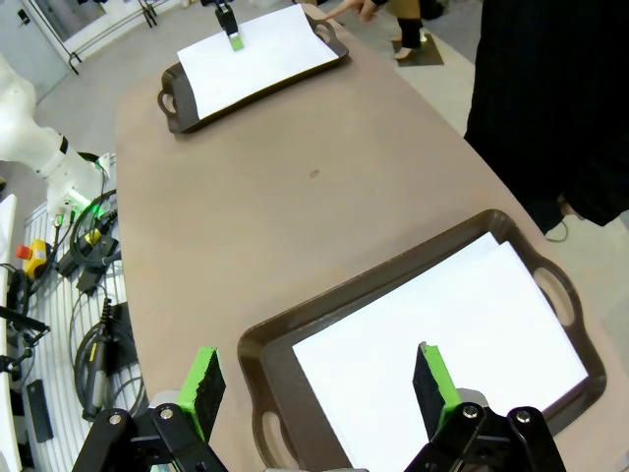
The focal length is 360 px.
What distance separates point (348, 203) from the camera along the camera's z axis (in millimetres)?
506

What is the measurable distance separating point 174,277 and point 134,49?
3.393 meters

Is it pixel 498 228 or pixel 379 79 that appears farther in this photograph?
pixel 379 79

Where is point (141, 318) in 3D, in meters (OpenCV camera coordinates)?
(-0.268, 0.113, 0.491)

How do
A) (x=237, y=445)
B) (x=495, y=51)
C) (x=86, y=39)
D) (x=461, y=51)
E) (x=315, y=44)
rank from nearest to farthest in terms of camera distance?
(x=237, y=445), (x=495, y=51), (x=315, y=44), (x=461, y=51), (x=86, y=39)

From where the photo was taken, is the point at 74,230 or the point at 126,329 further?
the point at 74,230

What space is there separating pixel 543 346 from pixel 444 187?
0.259 metres

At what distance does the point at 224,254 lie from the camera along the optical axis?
1.672 feet

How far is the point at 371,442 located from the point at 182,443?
0.334 meters

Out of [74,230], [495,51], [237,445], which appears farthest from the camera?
[74,230]

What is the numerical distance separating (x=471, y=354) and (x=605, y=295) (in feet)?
4.177

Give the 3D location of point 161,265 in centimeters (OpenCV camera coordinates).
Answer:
(-24.4, 3.4, 52.5)

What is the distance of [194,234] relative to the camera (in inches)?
21.17

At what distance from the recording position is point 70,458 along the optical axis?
0.538 meters

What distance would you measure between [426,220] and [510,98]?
26.1 centimetres

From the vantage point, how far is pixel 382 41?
1.969 metres

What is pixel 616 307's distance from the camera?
1084 millimetres

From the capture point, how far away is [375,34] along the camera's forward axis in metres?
2.012

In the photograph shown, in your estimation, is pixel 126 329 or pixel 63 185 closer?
pixel 126 329

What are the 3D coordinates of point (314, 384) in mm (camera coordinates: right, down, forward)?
(-2, 165, 397)

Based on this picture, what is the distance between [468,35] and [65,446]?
284.1cm

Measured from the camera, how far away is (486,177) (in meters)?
0.479

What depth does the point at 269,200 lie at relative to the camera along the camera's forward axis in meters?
0.536
